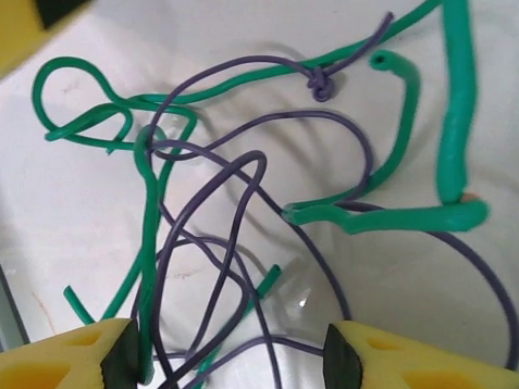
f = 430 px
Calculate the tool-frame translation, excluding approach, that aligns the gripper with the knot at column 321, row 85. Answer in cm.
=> right: 2.3 centimetres, up: 4.6 centimetres
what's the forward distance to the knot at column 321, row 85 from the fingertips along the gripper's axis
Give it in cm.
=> 4.5 centimetres
